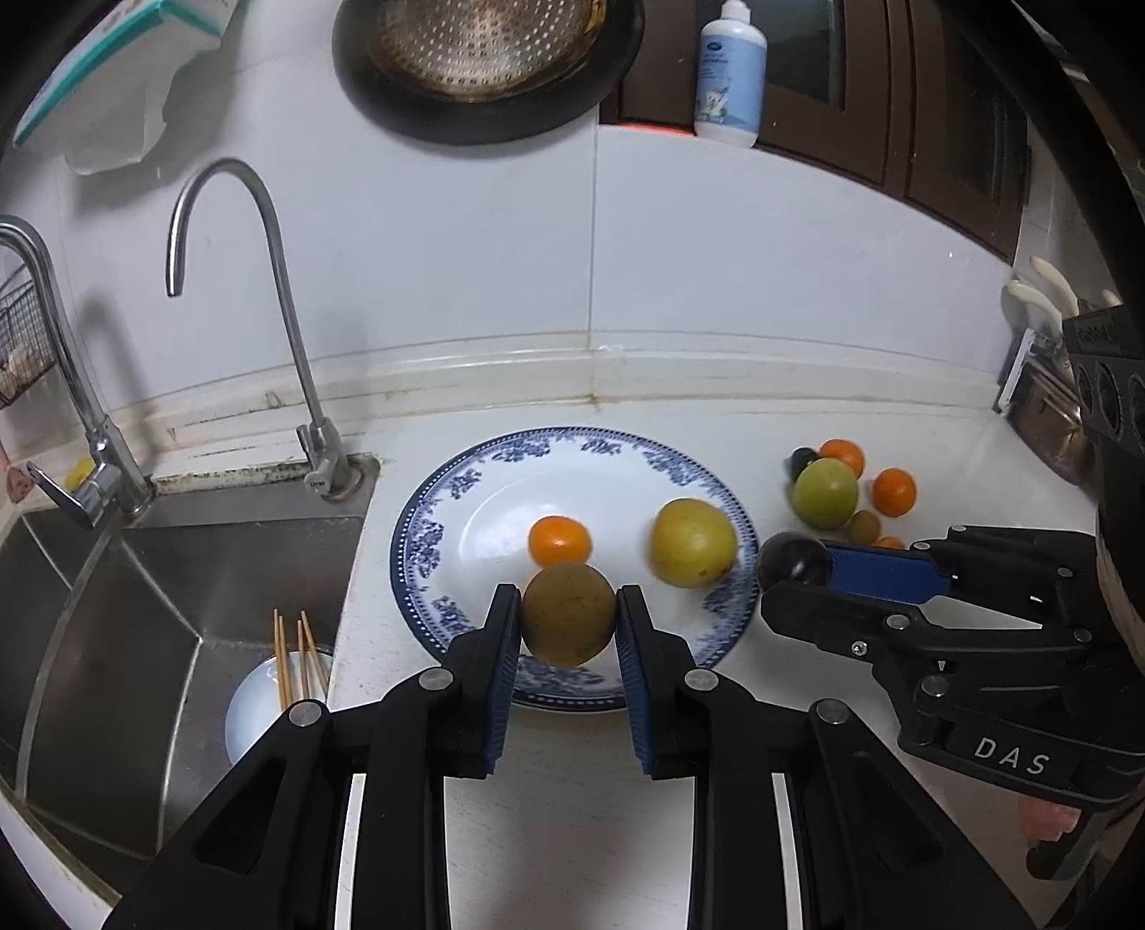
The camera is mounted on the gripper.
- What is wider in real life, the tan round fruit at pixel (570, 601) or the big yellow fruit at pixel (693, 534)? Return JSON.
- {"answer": "big yellow fruit"}
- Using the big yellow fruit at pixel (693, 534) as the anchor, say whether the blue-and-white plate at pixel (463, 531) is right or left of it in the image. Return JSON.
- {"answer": "left"}
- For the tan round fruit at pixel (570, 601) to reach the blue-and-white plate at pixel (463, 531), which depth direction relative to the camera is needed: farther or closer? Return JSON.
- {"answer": "farther"}
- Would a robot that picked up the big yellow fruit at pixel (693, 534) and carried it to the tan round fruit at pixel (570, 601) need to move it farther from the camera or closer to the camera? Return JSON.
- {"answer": "closer"}
